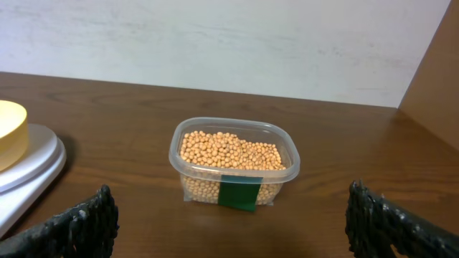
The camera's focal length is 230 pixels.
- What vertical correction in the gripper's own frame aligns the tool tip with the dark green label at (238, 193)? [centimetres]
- 11.3 cm down
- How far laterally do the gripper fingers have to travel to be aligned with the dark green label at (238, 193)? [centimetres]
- 1.2 cm to the right
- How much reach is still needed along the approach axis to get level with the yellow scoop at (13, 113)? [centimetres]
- Around 18.7 cm
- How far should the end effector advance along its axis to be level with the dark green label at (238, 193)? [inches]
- Around 5.7 in
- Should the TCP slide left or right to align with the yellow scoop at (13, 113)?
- Left
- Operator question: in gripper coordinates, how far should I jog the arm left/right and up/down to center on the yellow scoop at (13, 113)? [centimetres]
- 26.1 cm to the left, 2.9 cm down
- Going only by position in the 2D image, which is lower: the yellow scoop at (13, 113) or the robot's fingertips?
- The robot's fingertips
